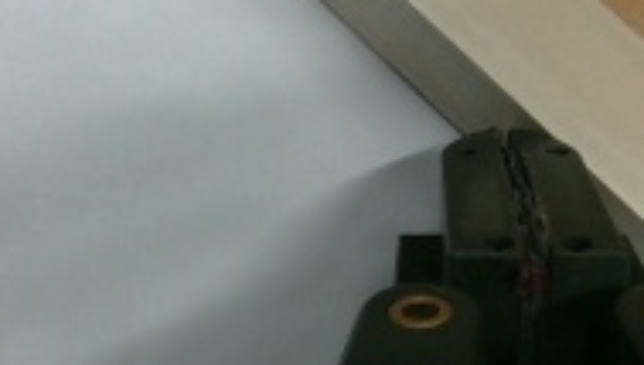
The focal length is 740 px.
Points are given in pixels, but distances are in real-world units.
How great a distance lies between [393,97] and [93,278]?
52 mm

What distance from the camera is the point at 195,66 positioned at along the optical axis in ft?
0.402

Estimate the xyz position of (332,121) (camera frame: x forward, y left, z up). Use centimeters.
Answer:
(11.9, -0.2, 1.0)

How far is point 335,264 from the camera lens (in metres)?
0.111

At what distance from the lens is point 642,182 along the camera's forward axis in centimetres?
9.0

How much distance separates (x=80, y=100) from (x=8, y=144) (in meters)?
0.012

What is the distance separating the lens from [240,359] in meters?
0.105

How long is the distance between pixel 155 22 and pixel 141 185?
2.9cm

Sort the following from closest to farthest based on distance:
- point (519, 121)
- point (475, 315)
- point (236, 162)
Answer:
point (475, 315), point (519, 121), point (236, 162)

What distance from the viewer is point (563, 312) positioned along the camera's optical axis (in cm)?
7.3

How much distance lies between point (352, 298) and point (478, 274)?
37 millimetres

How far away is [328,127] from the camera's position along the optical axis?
119mm

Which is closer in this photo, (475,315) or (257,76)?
(475,315)

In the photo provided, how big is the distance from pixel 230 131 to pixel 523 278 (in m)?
0.059

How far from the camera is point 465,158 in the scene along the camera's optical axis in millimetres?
92

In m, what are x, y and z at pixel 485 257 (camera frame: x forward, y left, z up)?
(0.074, -0.017, -0.008)

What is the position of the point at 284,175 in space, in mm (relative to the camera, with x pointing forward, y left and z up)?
(116, 5, 1)

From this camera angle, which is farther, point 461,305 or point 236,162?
point 236,162

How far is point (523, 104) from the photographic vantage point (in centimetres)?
9.3

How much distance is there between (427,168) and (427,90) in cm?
1.4

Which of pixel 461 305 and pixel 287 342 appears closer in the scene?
pixel 461 305

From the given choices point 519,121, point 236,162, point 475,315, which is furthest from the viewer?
point 236,162

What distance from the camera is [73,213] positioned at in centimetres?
11.3
